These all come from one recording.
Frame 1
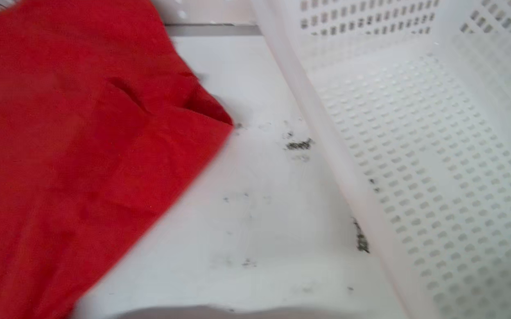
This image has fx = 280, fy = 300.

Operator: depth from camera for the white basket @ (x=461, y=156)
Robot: Approximately 24.7 centimetres.
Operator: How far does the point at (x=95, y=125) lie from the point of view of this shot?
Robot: Approximately 25.4 centimetres.
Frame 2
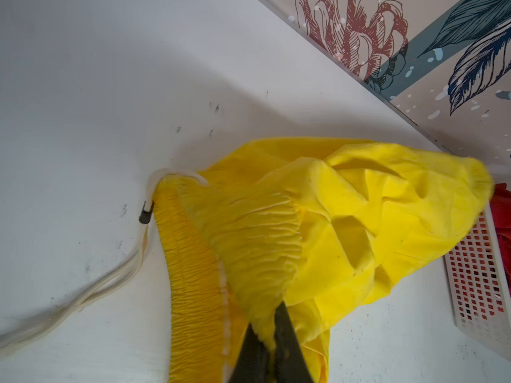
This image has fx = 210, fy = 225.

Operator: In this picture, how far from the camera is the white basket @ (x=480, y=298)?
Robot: Approximately 38.9 centimetres.
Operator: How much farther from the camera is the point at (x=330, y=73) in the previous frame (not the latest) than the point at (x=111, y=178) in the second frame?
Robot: 6.1 centimetres.
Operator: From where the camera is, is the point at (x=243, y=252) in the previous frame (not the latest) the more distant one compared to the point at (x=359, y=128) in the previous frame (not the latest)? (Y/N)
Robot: N.
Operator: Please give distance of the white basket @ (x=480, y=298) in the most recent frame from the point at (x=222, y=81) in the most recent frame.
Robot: Approximately 58.9 centimetres.
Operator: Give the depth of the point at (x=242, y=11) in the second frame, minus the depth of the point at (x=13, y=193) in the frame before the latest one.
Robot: 10.7 centimetres.
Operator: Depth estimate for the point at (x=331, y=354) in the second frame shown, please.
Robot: Approximately 31.2 centimetres.
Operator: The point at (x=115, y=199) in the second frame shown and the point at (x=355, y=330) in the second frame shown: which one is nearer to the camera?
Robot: The point at (x=115, y=199) in the second frame shown.
